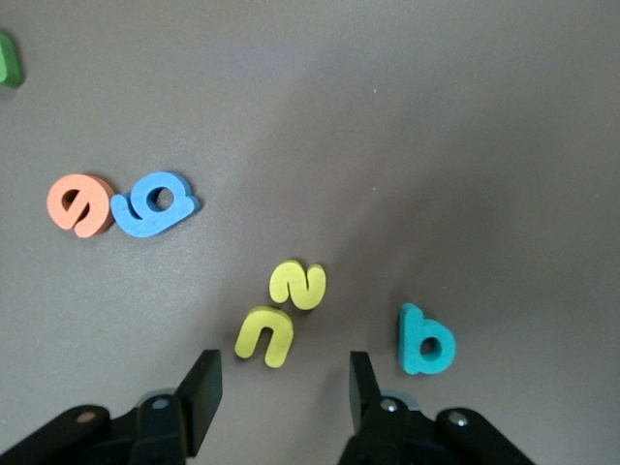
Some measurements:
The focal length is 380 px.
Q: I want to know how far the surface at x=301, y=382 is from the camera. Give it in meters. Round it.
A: ~0.18 meters
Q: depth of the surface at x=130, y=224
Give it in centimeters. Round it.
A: ~16 centimeters
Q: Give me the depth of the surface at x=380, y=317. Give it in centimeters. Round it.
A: ~18 centimeters
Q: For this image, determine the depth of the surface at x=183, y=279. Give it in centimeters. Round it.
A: ~17 centimeters
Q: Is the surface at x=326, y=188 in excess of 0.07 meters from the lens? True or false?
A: true
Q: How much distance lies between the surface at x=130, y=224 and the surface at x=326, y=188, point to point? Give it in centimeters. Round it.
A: ~9 centimeters
